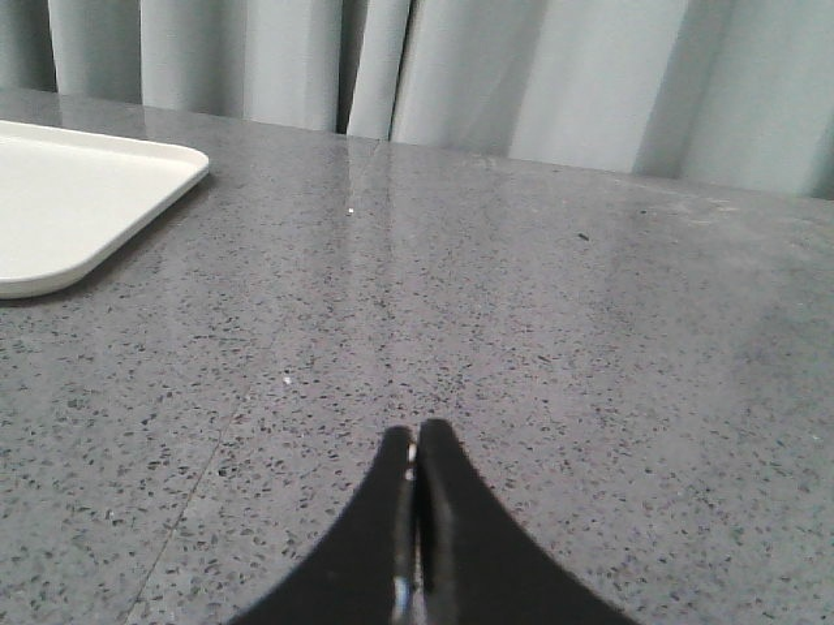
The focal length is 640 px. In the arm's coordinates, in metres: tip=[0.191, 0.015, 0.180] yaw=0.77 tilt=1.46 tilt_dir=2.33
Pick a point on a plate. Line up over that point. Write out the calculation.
Plate: at (78, 210)
Where the gripper would land: below the picture
Gap right in the picture: about -0.194 m
Gap up in the picture: about 0.269 m
Picture right, in the arm's axes = (cos(yaw), sin(yaw)) = (cos(0.77), sin(0.77)) = (0.718, 0.696)
Picture up, in the arm's axes = (-sin(yaw), cos(yaw)) = (-0.696, 0.718)
Move = gap right * picture right + gap up * picture up = -0.194 * (0.718, 0.696) + 0.269 * (-0.696, 0.718) = (-0.327, 0.058) m
New position = tip + move = (0.191, 0.015) + (-0.327, 0.058) = (-0.136, 0.073) m
Distance to move = sqrt((-0.327)^2 + 0.058^2) = 0.332 m
Already lined up (within 0.02 m)? 0.332 >= 0.02, so no
